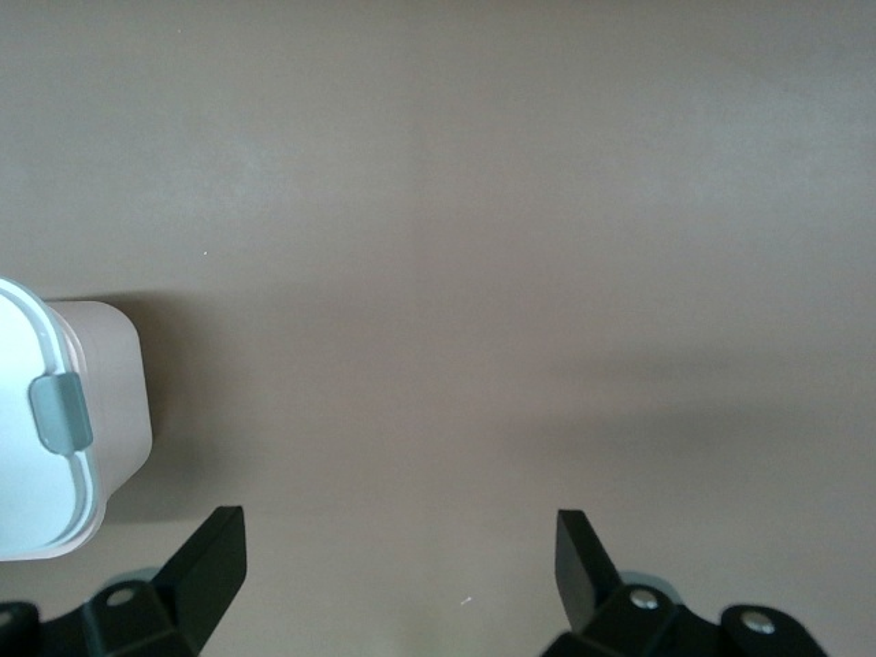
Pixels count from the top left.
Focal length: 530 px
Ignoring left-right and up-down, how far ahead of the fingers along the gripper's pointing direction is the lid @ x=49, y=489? 25.4 cm
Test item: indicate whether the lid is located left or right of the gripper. Left
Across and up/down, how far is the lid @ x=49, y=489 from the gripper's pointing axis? 30.4 cm left; 9.9 cm down
